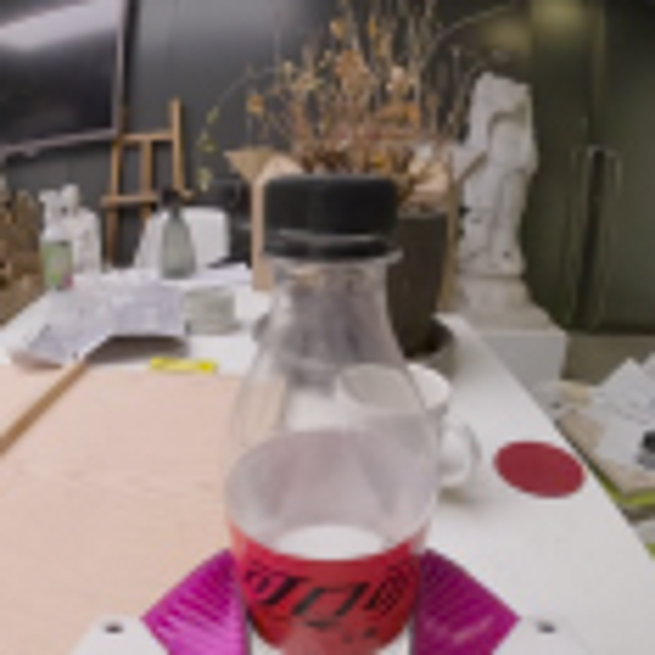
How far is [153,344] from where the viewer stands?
0.69m

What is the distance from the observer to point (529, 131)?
2.11 meters

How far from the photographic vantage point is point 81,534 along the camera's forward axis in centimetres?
30.6

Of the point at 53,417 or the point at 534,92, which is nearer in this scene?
the point at 53,417

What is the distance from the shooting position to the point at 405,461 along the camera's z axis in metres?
0.10

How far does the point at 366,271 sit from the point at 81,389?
54.9cm

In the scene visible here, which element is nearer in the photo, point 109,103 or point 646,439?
point 646,439

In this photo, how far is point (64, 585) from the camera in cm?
25.5

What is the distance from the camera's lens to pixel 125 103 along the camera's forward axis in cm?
234.0

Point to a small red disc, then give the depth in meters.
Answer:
(545, 467), 0.413 meters

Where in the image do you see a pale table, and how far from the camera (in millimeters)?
(41, 523), 310 millimeters

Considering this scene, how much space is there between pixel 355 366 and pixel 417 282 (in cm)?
48.0

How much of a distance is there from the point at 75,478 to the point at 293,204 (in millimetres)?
385

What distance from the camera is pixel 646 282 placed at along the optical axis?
123.21 inches

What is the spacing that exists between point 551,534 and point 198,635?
0.32m

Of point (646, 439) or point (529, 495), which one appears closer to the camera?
point (529, 495)

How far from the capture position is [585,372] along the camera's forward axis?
2534mm

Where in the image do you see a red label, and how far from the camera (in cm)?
(333, 601), 9.5 cm

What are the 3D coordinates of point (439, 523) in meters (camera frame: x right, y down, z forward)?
(0.086, 0.148, 0.345)

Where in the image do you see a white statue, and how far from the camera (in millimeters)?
(501, 176), 2139 millimeters

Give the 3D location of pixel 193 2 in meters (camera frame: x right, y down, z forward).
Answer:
(-0.746, -1.825, 2.199)

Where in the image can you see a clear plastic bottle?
(327, 495)
